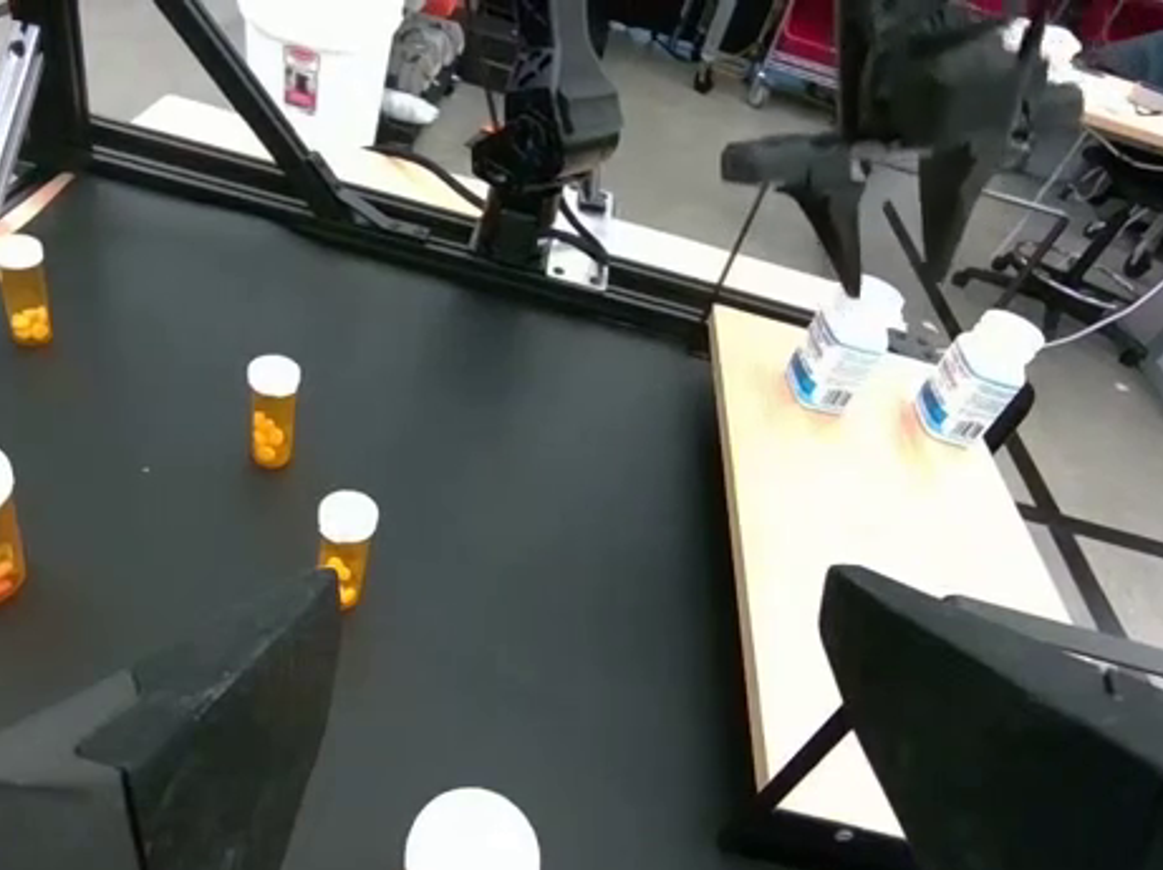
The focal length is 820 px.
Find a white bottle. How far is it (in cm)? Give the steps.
Position in the image: (964, 394)
Edge pixels: (935, 434), (1021, 319)
Size in pixels = sqrt((1021 - 935)^2 + (434 - 319)^2) = 144 px
Real size: about 8.8 cm
Distance = focal length * real size / size in pixels = 820 * 8.8 / 144 = 50.1 cm
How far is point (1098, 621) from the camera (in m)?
1.815
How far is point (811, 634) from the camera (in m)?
0.403
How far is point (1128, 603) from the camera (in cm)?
188.5
